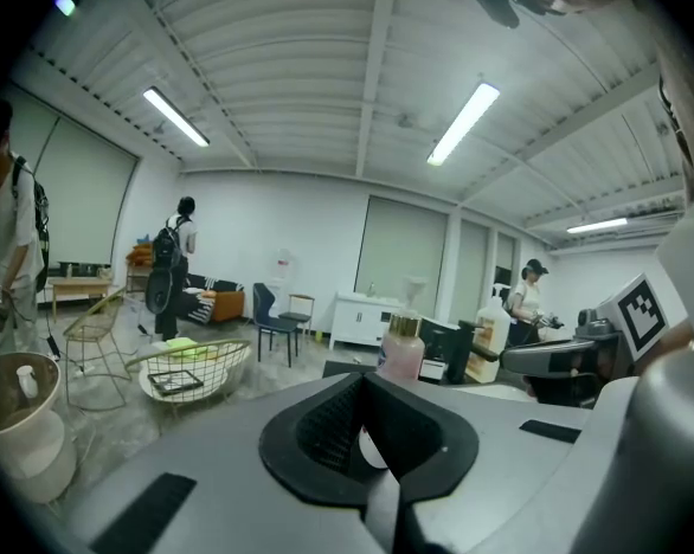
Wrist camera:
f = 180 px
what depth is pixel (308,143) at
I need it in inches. 95.0in
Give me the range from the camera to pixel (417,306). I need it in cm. 309.0cm
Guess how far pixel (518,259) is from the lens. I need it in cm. 304.6cm
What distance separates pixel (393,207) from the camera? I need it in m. 3.141m
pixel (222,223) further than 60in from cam Yep
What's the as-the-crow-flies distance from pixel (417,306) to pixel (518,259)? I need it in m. 2.725m
